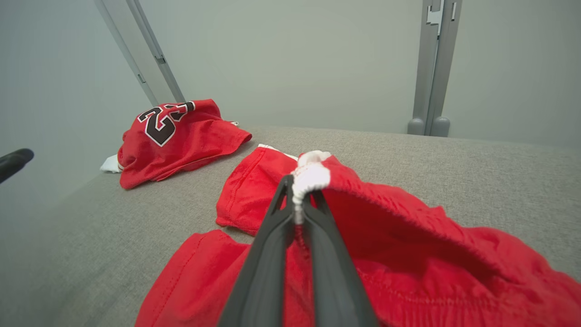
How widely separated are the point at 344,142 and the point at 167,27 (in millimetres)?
758

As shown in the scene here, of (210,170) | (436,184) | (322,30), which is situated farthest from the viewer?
(322,30)

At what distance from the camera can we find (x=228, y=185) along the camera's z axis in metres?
0.239

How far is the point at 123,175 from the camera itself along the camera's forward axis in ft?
1.089

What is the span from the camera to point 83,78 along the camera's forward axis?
2.130ft

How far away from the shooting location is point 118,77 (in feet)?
2.396

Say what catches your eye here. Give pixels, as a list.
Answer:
- elastic waistband (309, 177)

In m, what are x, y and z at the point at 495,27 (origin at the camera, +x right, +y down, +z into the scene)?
(0.374, -0.243, 0.388)

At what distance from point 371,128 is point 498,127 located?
0.892 feet

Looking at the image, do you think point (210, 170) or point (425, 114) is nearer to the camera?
point (210, 170)

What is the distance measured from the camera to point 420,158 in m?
0.260

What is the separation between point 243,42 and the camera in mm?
633

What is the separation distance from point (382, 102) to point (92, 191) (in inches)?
24.67

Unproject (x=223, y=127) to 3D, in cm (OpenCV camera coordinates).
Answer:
(-10.5, -5.3, 34.9)

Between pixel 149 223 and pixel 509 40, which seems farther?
pixel 509 40

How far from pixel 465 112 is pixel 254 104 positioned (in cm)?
58.2

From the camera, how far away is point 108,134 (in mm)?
725

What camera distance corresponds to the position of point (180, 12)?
66.5 cm
